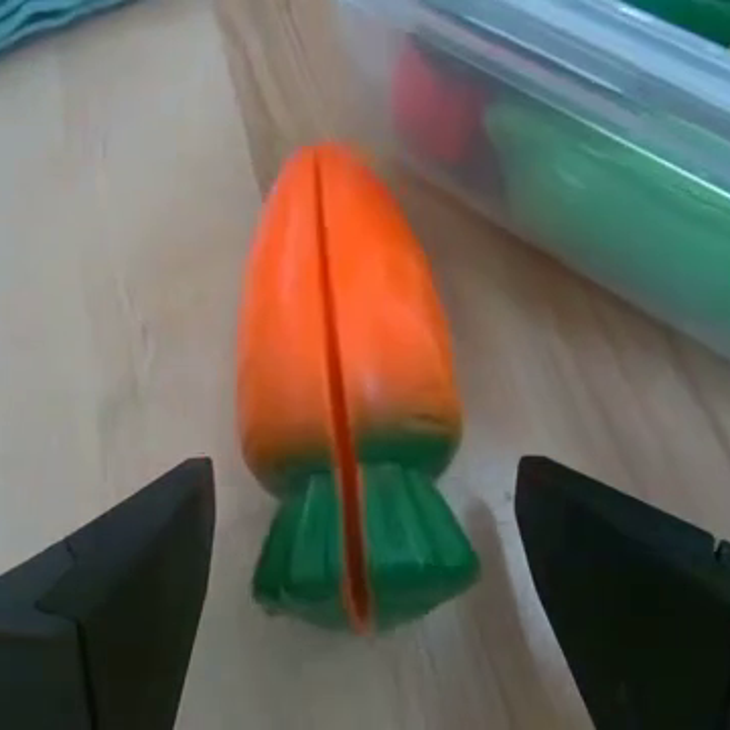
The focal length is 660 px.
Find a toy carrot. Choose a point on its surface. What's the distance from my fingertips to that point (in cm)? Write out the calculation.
Where the fingertips would meet: at (369, 482), depth ≈ 10.9 cm
Toy carrot: at (349, 402), depth ≈ 9.8 cm
Ahead = object depth - fingertip depth = 9.8 - 10.9 = -1.1 cm
Right of the fingertips ≈ -0.4 cm
Down from the fingertips ≈ -1.4 cm
Distance = √(ahead² + right² + down²) = √((-1.1)² + (-0.4)² + (-1.4)²) = 1.8 cm
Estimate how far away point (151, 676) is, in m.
0.075
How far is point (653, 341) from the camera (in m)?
0.138
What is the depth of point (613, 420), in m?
0.132
